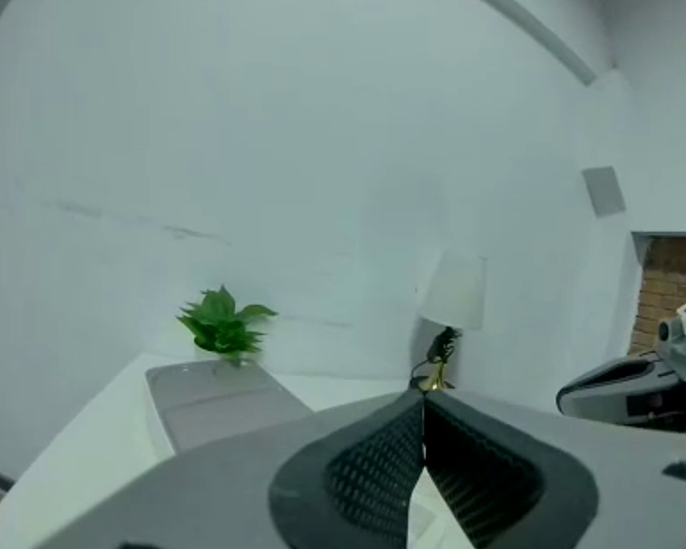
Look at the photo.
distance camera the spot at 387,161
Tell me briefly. It's roughly 66 centimetres from the lens.
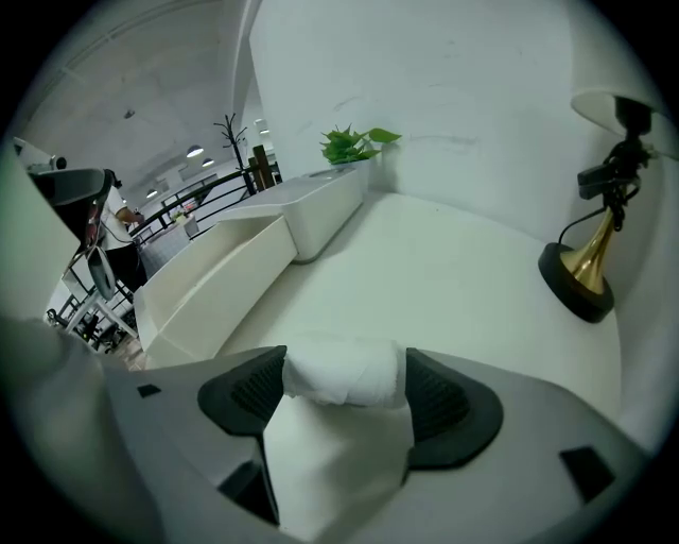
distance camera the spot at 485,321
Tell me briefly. It's roughly 11 centimetres from the lens.
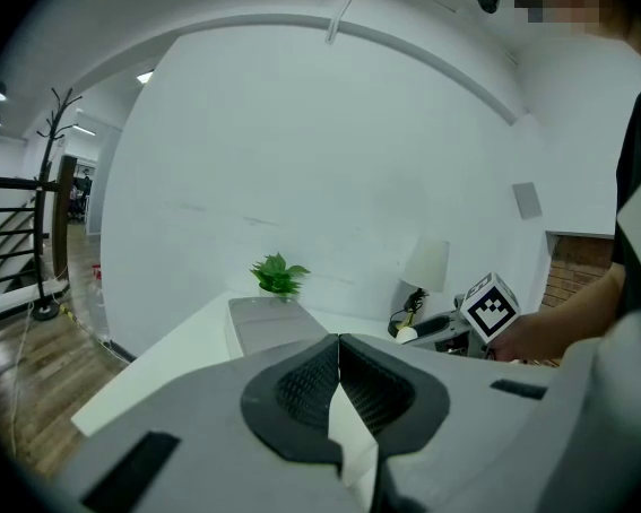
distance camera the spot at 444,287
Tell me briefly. It's roughly 68 centimetres from the lens.
